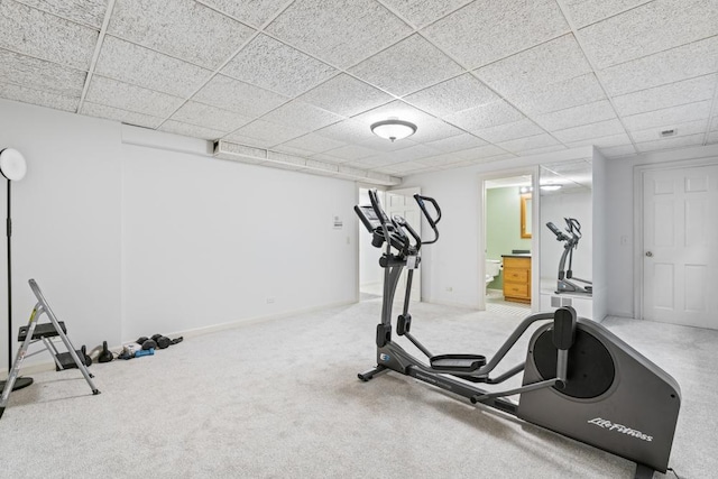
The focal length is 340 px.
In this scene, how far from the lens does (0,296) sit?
2881mm

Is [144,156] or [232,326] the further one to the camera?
[232,326]

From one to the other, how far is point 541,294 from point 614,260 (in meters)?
1.33

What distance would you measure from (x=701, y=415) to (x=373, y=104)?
3.26 metres

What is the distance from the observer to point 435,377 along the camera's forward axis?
2.59m

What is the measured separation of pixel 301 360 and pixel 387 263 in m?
1.33

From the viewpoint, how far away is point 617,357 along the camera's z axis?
5.87 ft

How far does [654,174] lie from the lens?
4.80 metres

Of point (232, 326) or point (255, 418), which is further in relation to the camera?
point (232, 326)

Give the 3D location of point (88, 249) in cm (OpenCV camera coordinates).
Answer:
(-264, 10, 332)

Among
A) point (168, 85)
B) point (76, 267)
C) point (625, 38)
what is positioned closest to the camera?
point (625, 38)

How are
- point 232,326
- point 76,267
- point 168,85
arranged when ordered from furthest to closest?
1. point 232,326
2. point 76,267
3. point 168,85

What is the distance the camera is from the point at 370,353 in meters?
3.48

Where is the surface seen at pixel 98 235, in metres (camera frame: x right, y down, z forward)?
(-2.59, -0.04, 3.39)

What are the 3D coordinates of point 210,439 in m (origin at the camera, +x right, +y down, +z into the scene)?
(-0.88, 1.18, 2.02)

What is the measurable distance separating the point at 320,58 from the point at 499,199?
6.30m

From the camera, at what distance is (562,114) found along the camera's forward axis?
326cm

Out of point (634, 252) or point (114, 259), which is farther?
point (634, 252)

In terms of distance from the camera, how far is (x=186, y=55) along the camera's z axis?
7.18ft

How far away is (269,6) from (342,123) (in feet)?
5.89

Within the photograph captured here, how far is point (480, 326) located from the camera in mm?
4465

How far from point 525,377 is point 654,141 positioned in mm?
3927

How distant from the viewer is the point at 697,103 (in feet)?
9.67
